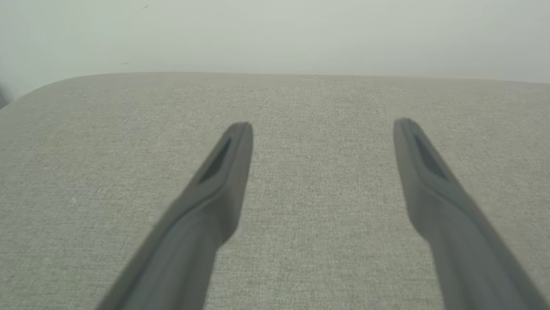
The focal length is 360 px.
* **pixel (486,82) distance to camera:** 17.8 in
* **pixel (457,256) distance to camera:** 2.5 in
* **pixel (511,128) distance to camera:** 13.5 in
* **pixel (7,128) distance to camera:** 16.8 in
